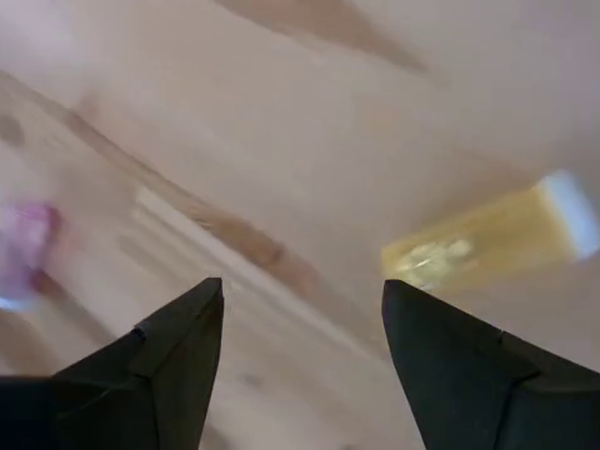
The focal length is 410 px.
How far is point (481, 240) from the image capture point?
0.15 meters

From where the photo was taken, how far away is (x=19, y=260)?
0.25 m

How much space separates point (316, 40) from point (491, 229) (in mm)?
101

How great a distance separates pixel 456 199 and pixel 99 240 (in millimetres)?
186

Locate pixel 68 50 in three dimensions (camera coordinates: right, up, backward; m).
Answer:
(-0.129, 0.097, -0.216)

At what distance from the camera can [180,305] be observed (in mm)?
84

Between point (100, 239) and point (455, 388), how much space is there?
0.20 m

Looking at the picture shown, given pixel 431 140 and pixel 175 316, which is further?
pixel 431 140

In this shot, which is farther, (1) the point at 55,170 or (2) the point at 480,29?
(1) the point at 55,170

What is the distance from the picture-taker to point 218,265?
196mm

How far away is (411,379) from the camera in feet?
0.30

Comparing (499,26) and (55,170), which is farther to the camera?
(55,170)

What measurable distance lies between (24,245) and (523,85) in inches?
11.07

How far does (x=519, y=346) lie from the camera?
7.2 centimetres

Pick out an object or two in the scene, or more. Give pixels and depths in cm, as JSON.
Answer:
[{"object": "white cap", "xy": [3, 301], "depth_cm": 25.8}, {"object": "light wooden tabletop", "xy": [284, 138], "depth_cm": 17.7}]

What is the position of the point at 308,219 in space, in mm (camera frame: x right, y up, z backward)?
(3, 2, -177)

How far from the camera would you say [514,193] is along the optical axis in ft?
0.49

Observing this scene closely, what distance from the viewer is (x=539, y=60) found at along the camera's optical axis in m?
0.14
